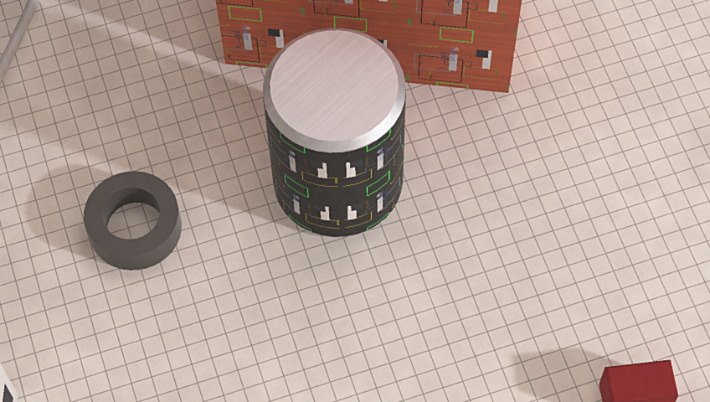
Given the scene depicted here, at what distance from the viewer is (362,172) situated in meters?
0.866

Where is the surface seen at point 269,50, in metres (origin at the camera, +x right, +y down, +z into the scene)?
(-0.050, -0.088, 0.966)

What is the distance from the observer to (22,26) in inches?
39.07

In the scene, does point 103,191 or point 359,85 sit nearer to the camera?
point 359,85

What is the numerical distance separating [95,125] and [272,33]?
0.387 feet

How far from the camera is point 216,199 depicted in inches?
37.27

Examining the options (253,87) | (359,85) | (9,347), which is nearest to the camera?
(359,85)

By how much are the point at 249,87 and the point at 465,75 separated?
0.127 meters

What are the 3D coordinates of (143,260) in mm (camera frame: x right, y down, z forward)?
(-117, 33, 918)

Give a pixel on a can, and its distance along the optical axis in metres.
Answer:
[336,131], 0.840 metres

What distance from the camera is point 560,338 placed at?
907 mm

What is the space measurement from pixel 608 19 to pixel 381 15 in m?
0.160

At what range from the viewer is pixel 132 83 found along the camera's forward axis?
982mm

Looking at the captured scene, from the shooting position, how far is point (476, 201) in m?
0.944

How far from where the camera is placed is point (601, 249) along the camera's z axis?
930mm

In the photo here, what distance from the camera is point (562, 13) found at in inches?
39.38

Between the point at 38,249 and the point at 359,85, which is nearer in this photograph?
the point at 359,85

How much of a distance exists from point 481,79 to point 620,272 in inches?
5.49
